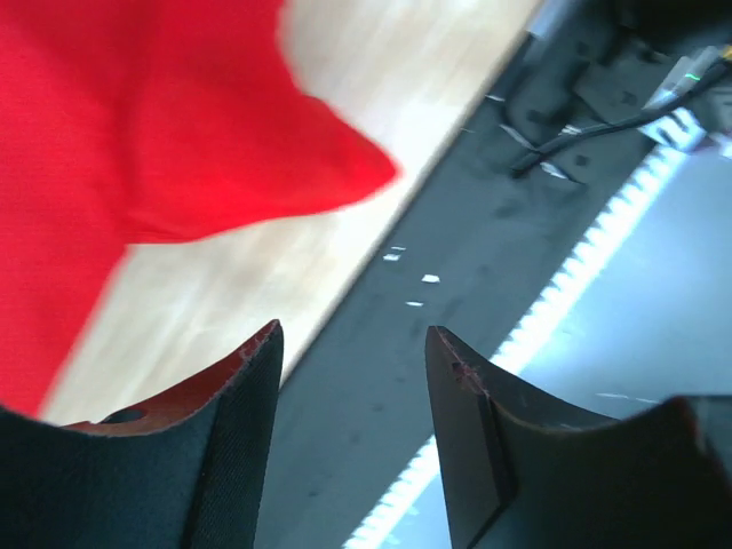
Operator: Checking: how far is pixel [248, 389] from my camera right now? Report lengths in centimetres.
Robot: 9.6 centimetres
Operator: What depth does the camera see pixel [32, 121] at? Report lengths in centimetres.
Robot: 19.1 centimetres
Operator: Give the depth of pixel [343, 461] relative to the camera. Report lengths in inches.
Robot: 11.3 inches
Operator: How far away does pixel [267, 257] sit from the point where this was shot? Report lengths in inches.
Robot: 9.3 inches
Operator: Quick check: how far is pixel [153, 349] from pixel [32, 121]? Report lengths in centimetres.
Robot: 12.0 centimetres
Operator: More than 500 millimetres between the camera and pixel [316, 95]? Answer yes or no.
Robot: No
